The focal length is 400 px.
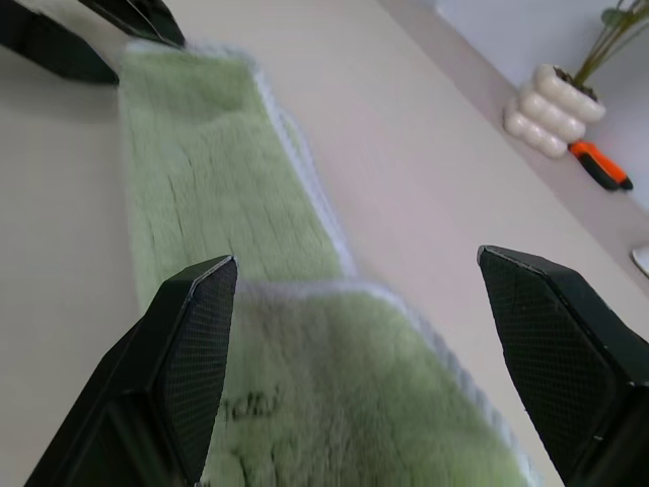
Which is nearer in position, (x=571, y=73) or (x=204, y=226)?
(x=204, y=226)

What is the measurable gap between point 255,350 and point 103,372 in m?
0.07

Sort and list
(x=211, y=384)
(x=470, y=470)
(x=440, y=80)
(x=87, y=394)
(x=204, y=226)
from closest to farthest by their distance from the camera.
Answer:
1. (x=87, y=394)
2. (x=211, y=384)
3. (x=470, y=470)
4. (x=204, y=226)
5. (x=440, y=80)

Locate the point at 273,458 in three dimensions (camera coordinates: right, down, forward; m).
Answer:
(-0.012, 0.058, 0.107)

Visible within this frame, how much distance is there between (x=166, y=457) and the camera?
6.3 centimetres

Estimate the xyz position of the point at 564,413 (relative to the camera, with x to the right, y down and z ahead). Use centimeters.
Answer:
(4.2, 2.9, 6.8)

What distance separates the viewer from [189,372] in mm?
69

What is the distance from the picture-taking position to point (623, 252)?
42.7 cm

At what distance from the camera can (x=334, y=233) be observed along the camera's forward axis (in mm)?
219

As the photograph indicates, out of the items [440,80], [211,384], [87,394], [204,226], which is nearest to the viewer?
[87,394]

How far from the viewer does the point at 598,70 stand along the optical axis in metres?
0.58

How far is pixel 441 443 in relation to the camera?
0.12m

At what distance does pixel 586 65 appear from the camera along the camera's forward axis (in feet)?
1.83

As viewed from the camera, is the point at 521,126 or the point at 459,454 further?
the point at 521,126

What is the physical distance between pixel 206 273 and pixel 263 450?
0.183 feet

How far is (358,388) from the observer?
0.421 feet

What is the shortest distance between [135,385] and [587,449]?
0.232ft

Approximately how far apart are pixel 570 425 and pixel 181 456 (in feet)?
0.21

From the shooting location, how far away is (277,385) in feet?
0.40

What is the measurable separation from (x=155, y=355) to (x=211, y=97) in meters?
0.22

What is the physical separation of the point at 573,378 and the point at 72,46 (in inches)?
10.08

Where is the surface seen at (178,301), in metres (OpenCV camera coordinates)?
(-0.025, 0.011, 0.072)
